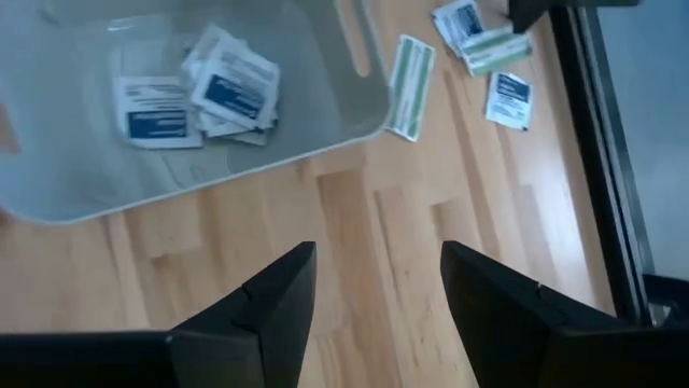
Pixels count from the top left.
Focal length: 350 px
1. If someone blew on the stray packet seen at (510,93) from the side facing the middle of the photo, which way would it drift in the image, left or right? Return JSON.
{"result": "right"}
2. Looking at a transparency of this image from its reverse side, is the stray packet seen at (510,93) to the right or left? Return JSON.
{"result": "left"}
